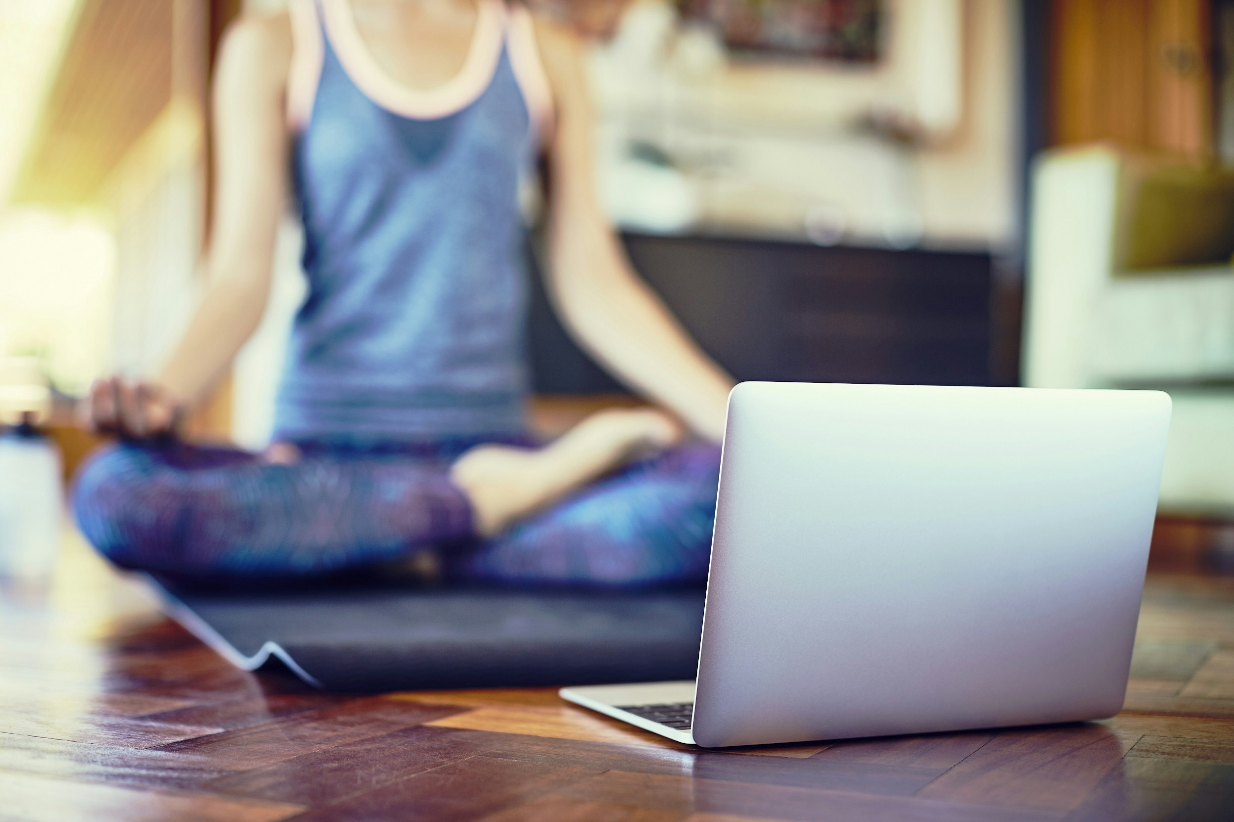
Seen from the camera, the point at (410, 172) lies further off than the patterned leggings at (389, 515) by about 0.3 m.
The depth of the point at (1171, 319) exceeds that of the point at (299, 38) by 0.6 m.
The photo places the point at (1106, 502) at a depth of 1.4 m.
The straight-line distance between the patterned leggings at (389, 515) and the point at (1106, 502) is 0.9 m.
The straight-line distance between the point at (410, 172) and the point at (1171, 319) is 1.3 m.
